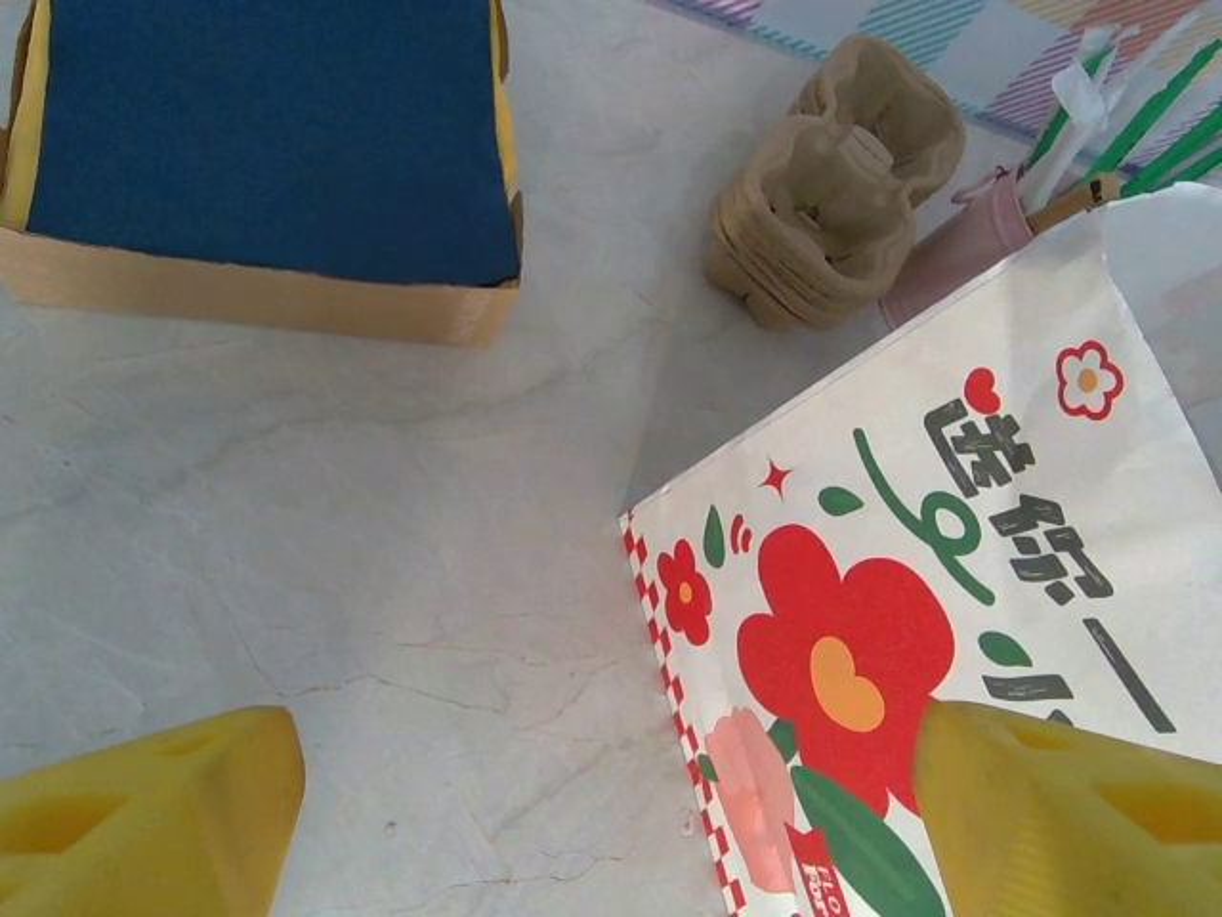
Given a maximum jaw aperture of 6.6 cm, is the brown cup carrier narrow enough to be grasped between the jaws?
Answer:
no
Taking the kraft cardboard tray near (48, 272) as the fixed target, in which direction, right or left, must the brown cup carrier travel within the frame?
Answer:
left
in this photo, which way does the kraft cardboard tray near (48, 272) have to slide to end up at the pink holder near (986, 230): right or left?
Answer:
right
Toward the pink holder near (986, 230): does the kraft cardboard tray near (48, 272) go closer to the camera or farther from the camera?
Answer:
farther
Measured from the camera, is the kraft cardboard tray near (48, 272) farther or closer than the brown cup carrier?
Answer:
closer
